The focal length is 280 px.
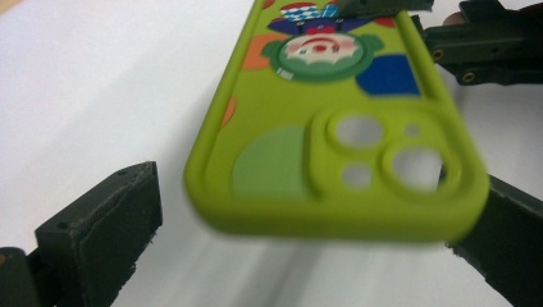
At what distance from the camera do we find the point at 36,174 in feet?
0.623

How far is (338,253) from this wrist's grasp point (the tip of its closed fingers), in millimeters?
91

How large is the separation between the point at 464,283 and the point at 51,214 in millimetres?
267

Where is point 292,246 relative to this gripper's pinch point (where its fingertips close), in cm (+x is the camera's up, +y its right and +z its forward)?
(-5.2, 0.4, 6.4)

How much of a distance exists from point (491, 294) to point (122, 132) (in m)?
0.273

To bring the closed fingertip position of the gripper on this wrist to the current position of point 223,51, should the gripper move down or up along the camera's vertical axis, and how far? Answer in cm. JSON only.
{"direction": "up", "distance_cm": 10.0}

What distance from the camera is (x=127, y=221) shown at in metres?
0.071

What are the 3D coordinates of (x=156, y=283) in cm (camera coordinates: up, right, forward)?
(-7.7, -6.8, 16.3)

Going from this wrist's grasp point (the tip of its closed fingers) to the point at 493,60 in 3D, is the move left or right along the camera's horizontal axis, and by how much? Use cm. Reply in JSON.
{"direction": "right", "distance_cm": 12.0}

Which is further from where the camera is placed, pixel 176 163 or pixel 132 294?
pixel 176 163

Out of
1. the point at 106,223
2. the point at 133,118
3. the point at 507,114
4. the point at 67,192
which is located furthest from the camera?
the point at 507,114

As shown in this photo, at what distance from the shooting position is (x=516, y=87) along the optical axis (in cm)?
25.4

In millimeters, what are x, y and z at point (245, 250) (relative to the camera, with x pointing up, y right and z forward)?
(-61, -17, 175)

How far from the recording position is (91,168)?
19.4 centimetres

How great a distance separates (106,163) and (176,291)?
0.335 ft

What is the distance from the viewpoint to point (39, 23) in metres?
0.256

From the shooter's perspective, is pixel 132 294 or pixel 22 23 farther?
pixel 22 23

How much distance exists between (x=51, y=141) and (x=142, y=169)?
17.4 centimetres

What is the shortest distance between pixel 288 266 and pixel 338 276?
3.1 centimetres

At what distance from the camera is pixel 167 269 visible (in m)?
0.167

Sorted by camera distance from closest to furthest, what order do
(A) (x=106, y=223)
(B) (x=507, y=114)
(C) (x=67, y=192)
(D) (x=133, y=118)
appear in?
(A) (x=106, y=223) < (C) (x=67, y=192) < (D) (x=133, y=118) < (B) (x=507, y=114)

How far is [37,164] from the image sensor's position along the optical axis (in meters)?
0.193

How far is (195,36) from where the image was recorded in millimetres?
259

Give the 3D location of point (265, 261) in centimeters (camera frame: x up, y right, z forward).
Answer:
(-6.7, -0.4, 17.2)

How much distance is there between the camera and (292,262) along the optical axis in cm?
17.3

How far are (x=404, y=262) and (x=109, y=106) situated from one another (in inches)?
9.53

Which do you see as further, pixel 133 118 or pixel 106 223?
pixel 133 118
